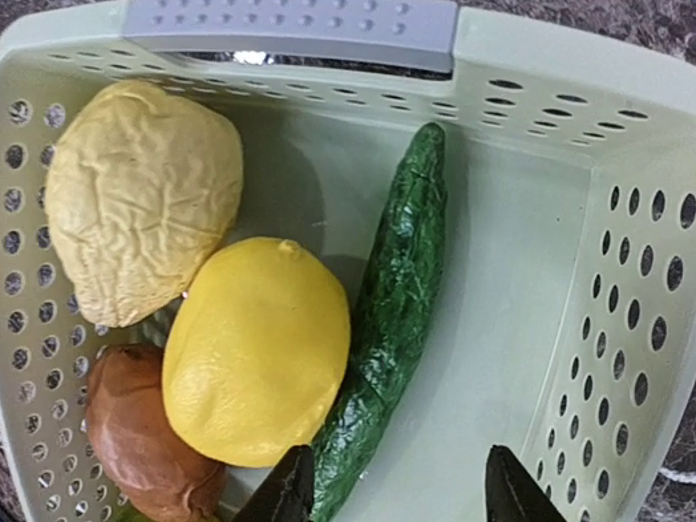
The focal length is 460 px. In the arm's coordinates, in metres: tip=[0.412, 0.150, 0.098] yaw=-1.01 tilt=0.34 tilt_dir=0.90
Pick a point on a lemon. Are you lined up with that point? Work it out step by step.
Lemon: pixel (255, 361)
Going straight down, the gripper lands at: (420, 368)
Error right in the picture ≈ -0.043 m
Error up in the picture ≈ 0.015 m
Picture right, in the arm's axes = (cos(yaw), sin(yaw)) = (cos(-1.01), sin(-1.01)) = (0.532, -0.847)
Picture up, in the arm's axes = (-sin(yaw), cos(yaw)) = (0.847, 0.532)
Move = error right * picture right + error up * picture up = -0.043 * (0.532, -0.847) + 0.015 * (0.847, 0.532) = (-0.010, 0.044) m
Target = tip + move = (0.412, 0.150) + (-0.010, 0.044) = (0.402, 0.194) m
Distance to move = sqrt((-0.010)^2 + 0.044^2) = 0.045 m
Lined up (within 0.02 m)? 0.045 >= 0.02, so no
